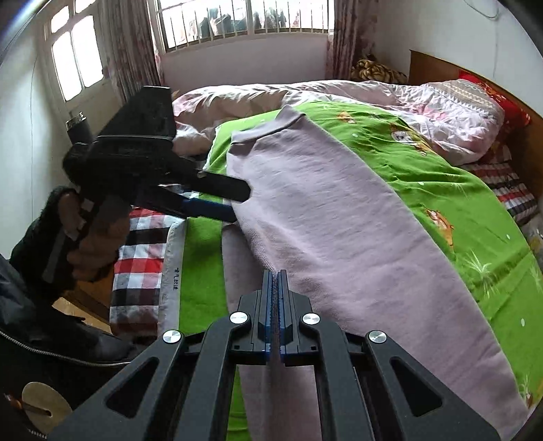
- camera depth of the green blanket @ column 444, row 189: 254 mm
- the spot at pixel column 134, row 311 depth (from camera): 354 mm
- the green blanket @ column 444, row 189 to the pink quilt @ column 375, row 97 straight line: 958 mm
